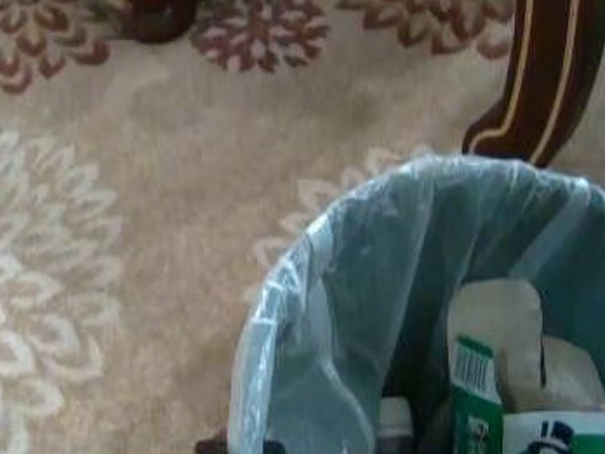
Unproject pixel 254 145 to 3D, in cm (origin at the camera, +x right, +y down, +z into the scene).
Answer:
(-6.9, -8.4, 78.5)

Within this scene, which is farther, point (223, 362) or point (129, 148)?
point (129, 148)

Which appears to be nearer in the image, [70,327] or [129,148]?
[70,327]

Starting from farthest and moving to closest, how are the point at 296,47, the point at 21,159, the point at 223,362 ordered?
the point at 296,47 > the point at 21,159 > the point at 223,362

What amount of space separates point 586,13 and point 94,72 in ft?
2.160

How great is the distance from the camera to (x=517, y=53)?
2.278 ft

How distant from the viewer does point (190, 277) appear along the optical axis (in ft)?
2.072

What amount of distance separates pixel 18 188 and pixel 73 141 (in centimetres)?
9.9

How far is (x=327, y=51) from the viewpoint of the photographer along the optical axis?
0.940 metres

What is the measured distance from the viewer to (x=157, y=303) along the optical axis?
60.6 cm

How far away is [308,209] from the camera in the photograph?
0.715 metres

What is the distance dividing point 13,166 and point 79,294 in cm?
22.6

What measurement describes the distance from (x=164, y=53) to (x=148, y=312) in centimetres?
42.8

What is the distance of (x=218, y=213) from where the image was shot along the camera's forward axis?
698 millimetres

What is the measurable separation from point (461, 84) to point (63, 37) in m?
0.647

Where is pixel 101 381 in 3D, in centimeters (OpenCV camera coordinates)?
(-20.2, 11.6, 53.9)

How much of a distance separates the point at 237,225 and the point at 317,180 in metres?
0.123

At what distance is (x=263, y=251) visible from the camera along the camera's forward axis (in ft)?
2.182

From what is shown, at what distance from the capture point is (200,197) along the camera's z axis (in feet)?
2.340

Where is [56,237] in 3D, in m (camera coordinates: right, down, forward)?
(-0.300, 0.009, 0.653)

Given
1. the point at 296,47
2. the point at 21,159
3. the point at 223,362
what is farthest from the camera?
the point at 296,47

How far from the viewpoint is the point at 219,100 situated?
842mm
